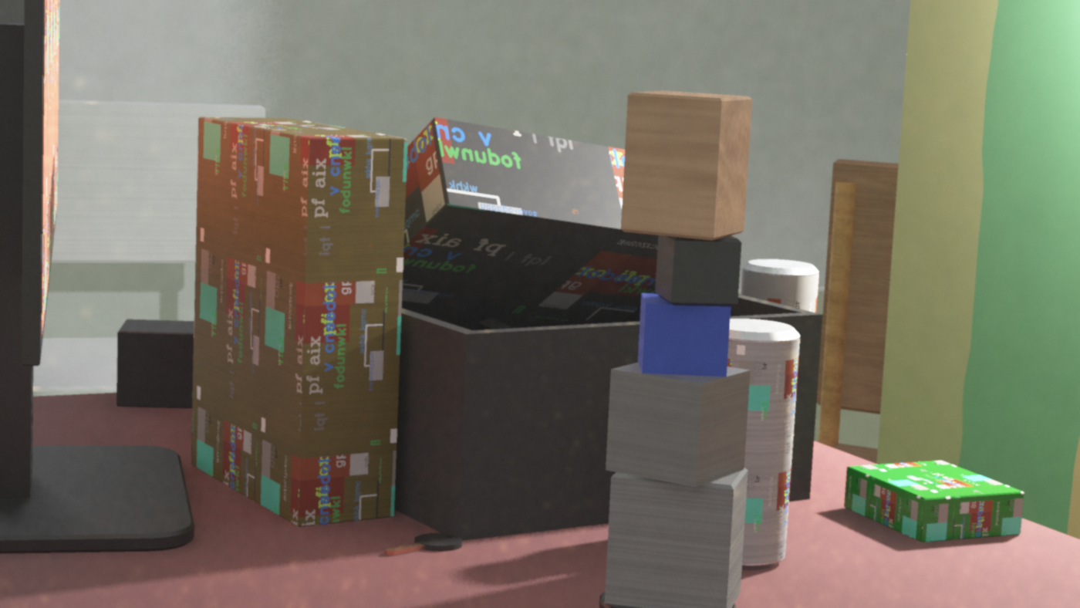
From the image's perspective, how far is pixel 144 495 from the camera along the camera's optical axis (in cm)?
116.7

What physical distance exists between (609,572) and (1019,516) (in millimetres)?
487

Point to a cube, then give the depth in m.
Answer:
(698,271), 0.778 m

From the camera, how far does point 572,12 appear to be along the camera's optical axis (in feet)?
12.869

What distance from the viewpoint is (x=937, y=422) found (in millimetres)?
1783

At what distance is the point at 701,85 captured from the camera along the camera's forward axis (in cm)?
403.4

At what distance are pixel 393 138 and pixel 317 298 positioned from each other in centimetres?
10.2

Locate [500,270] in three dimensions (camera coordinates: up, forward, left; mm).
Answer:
(22, 1296, 26)

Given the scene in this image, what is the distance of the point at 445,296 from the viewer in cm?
131.7

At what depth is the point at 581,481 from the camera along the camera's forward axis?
46.38 inches

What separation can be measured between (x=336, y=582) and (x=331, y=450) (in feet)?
0.409

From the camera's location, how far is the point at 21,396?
1.140m

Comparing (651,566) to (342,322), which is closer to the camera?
(651,566)

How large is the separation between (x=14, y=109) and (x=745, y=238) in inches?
121.60

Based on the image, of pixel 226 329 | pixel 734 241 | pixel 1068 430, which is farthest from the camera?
pixel 1068 430

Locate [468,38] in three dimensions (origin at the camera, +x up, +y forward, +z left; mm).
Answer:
(513, 3863, 138)

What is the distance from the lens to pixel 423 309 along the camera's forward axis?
1.329 meters

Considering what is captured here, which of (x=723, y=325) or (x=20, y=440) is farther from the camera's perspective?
(x=20, y=440)
